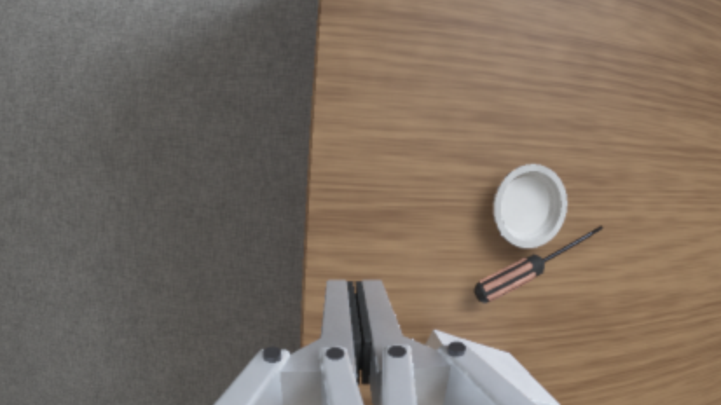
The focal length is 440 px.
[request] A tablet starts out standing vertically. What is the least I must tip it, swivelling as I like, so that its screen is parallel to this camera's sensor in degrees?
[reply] 82°
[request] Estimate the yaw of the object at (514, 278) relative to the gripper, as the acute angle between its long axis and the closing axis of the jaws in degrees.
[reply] 23°
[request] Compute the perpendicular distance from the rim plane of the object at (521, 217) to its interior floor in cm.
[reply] 1.0 centimetres
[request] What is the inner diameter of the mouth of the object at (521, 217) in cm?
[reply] 4.5 centimetres
